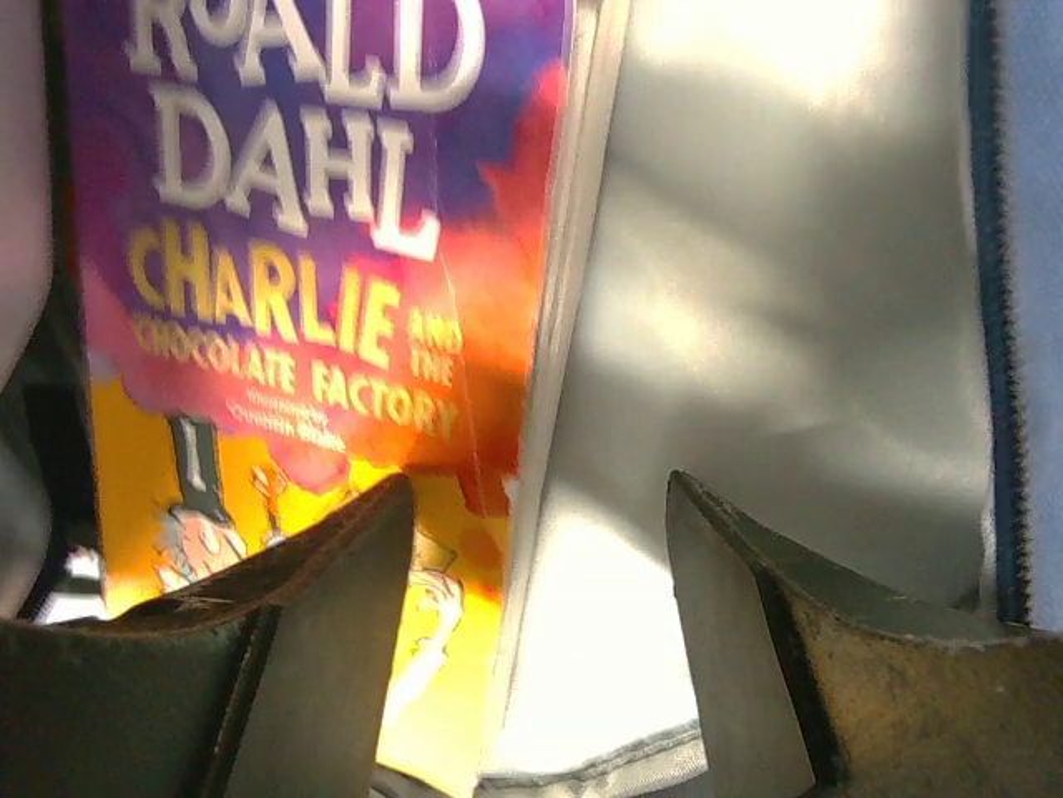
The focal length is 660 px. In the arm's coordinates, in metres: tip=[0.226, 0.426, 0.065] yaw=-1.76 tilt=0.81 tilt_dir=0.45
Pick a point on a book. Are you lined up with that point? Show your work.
Book: at (311, 178)
Where the gripper would land if lowered vertically: (562, 474)
Error right in the picture ≈ -0.038 m
Error up in the picture ≈ 0.067 m
Picture right, in the arm's axes = (cos(yaw), sin(yaw)) = (cos(-1.76), sin(-1.76)) = (-0.188, -0.982)
Picture up, in the arm's axes = (-sin(yaw), cos(yaw)) = (0.982, -0.188)
Move = error right × picture right + error up × picture up = -0.038 × (-0.188, -0.982) + 0.067 × (0.982, -0.188) = (0.073, 0.025) m
Target = tip + move = (0.226, 0.426) + (0.073, 0.025) = (0.299, 0.451) m
Distance to move = √(0.073² + 0.025²) = 0.077 m
Lined up (within 0.02 m)? 0.077 ≥ 0.02, so no
